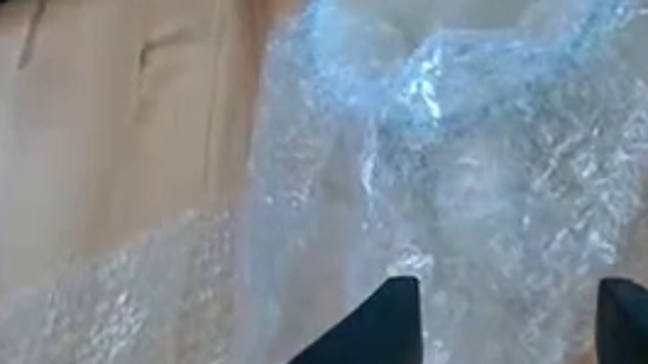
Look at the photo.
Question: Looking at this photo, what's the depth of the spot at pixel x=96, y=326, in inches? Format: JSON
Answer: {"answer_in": 14.0}

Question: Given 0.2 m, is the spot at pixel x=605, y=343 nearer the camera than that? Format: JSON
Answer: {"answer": true}

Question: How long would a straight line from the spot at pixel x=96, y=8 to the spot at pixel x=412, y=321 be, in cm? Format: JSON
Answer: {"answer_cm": 44.3}

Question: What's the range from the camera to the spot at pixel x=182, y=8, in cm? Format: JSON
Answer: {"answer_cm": 45.3}

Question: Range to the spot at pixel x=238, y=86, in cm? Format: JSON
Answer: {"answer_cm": 39.6}

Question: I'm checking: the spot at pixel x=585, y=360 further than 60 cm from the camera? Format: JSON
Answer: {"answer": false}

